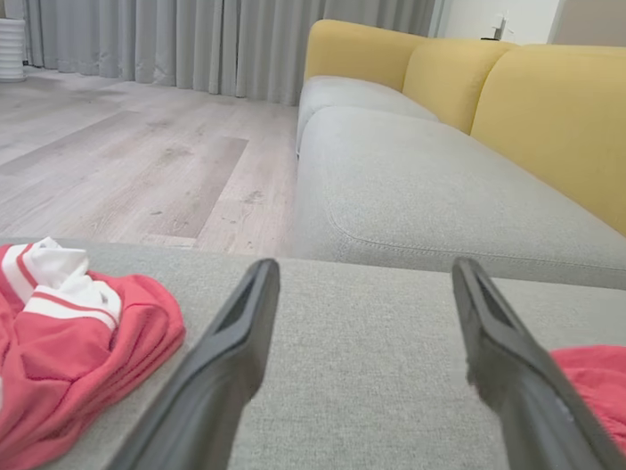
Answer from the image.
From where this photo was taken, how far away is the point at [337, 139]?

Approx. 103 centimetres

From where this photo was taken, how far away is the point at [329, 111]?

Approx. 145 centimetres

From where this photo was taken, how far away is the point at [581, 412]?

Approx. 6 centimetres

From where this photo was taken, how far away is the point at [32, 121]?

Approx. 216 centimetres

From where this photo was taken, how far away is the point at [135, 53]?

Approx. 353 centimetres

From where this photo was taken, how far away is the point at [426, 95]?

Approx. 215 centimetres

Where along the depth axis is the point at [323, 228], counting from the camera?

Approx. 64 centimetres

